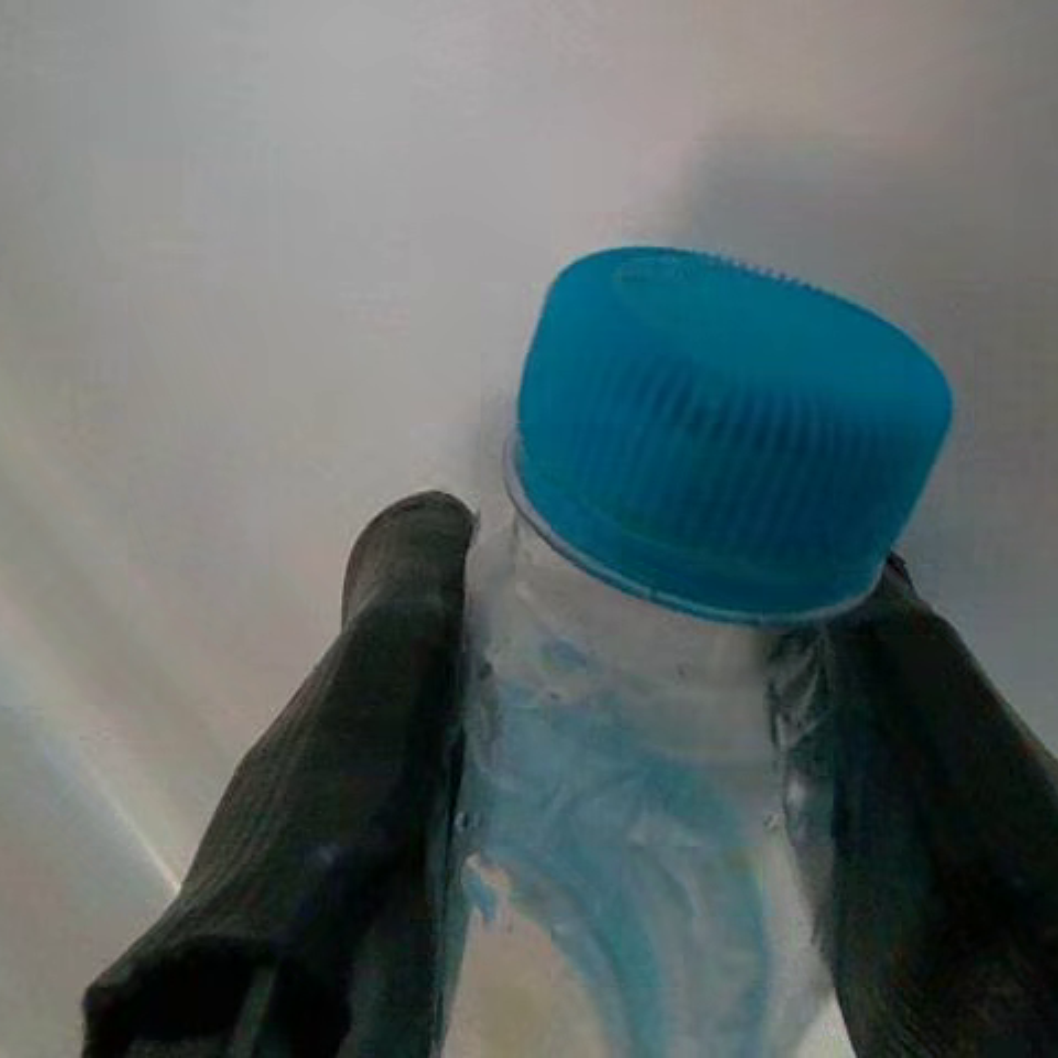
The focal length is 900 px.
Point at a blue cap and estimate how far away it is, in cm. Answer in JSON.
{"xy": [730, 439], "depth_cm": 6.3}
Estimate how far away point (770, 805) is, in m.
0.074
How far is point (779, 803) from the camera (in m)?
0.074
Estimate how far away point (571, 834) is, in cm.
7.3
